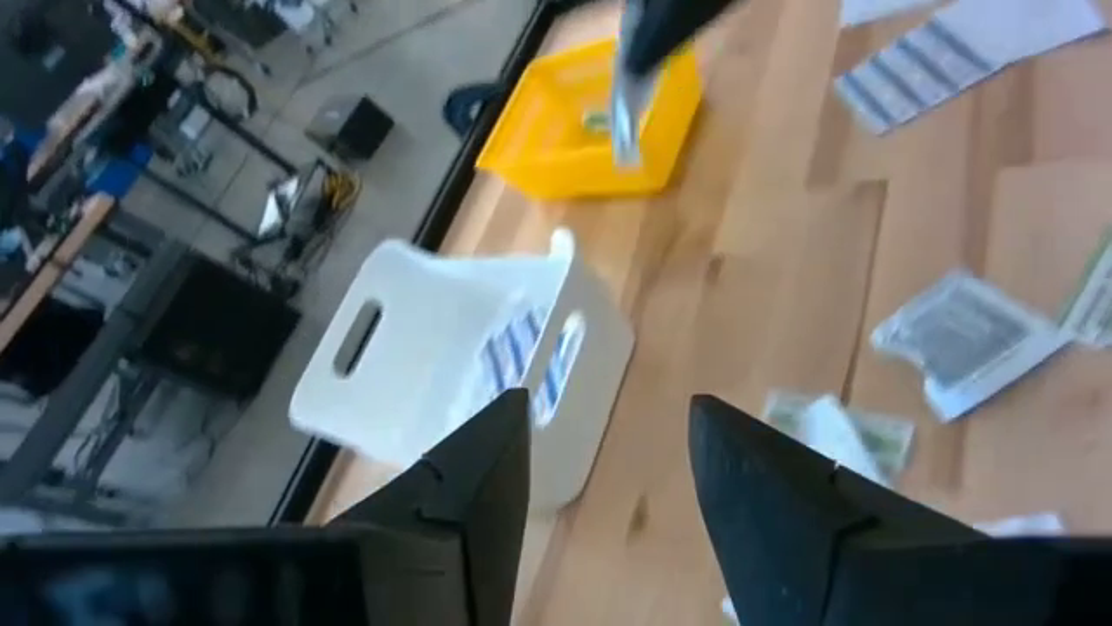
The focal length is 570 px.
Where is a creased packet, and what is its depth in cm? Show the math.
Pixel: (965, 339)
Edges: (932, 285), (1005, 387)
Apparent span = sqrt((1005 - 932)^2 + (387 - 285)^2) = 125 px
True span: about 5.2 cm
Distance from the camera = focal length * true span / apparent span = 570 * 5.2 / 125 = 23.7 cm
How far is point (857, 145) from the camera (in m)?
0.310
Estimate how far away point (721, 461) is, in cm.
8.8
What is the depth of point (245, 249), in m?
3.037
